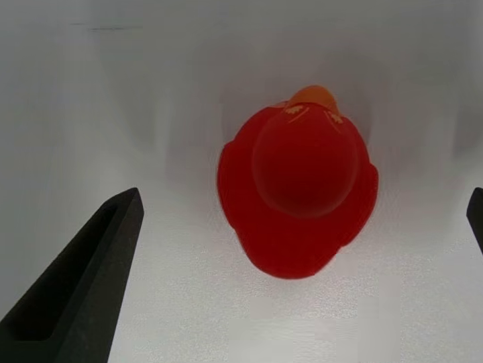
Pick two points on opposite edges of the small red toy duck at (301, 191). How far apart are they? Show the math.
Actual size: about 4.5 cm
Edge pixels: (257, 112), (336, 253)
Size in pixels = sqrt((336 - 257)^2 + (253 - 112)^2) = 162 px
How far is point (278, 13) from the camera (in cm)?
12.9
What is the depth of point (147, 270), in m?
0.148
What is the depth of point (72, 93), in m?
0.135
